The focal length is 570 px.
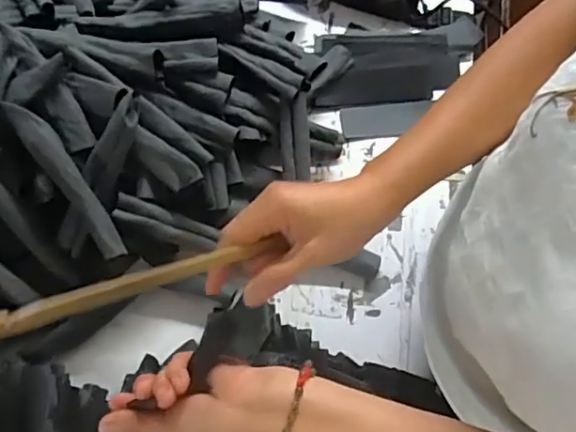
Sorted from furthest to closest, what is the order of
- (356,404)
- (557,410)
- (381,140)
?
(381,140) > (356,404) > (557,410)

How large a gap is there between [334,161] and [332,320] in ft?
0.69

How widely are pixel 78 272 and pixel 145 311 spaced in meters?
0.09

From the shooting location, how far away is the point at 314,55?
0.76m

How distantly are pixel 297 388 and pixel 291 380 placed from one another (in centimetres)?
1.2

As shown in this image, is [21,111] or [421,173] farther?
[21,111]

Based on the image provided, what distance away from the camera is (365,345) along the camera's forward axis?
65.4 centimetres

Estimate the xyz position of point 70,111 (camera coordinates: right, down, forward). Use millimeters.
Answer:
(-229, -111, 610)

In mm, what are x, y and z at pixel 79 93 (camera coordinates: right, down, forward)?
(-222, -131, 615)

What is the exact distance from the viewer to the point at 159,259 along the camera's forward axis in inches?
26.69

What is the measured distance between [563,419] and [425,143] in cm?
21.7

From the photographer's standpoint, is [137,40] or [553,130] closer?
[553,130]

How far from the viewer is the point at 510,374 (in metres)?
0.32

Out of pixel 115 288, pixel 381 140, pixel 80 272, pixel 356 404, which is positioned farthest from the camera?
pixel 381 140

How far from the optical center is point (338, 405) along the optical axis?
39.1cm

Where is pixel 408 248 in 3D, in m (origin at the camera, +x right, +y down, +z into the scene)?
(0.147, 0.040, 0.688)

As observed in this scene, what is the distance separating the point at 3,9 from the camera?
2.384 feet

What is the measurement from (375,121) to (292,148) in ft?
0.46

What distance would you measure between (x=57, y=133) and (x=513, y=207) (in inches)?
18.62

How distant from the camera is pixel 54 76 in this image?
0.61 m

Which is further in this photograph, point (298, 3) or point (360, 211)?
point (298, 3)

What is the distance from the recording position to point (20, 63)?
0.61 metres

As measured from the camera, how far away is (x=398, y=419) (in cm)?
38.7
